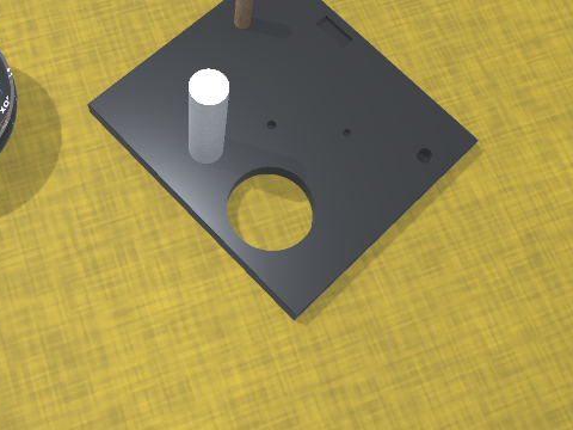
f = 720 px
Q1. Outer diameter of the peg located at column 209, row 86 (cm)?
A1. 1.8cm.

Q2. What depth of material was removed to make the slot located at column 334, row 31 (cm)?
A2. 0.3cm.

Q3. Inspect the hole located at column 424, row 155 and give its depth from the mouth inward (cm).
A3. 0.7cm.

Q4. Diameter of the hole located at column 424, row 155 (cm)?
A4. 0.9cm.

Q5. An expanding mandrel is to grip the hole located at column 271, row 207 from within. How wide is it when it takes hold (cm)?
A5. 4.6cm.

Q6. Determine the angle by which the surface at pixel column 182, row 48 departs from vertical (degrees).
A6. 90 deg.

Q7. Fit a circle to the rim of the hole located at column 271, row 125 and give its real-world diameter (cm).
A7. 0.5cm.

